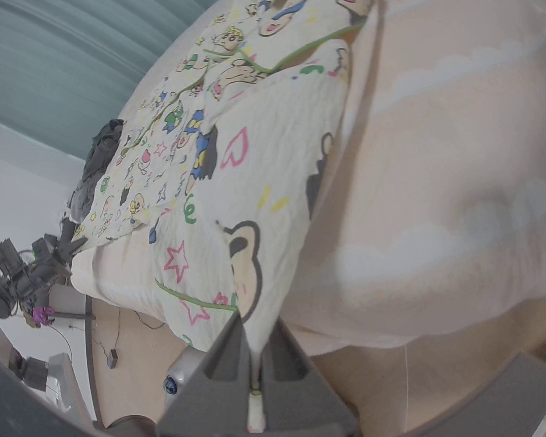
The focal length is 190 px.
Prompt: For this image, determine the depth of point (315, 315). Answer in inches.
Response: 3.6 inches from the camera.

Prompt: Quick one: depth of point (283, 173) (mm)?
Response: Estimated at 76 millimeters.

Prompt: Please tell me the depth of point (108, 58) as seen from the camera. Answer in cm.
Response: Its depth is about 89.6 centimeters.

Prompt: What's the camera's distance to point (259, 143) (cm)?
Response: The camera is 7.9 centimeters from point (259, 143).

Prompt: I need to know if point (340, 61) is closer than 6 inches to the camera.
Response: Yes

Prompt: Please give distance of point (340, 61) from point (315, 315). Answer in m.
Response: It comes to 0.137 meters.

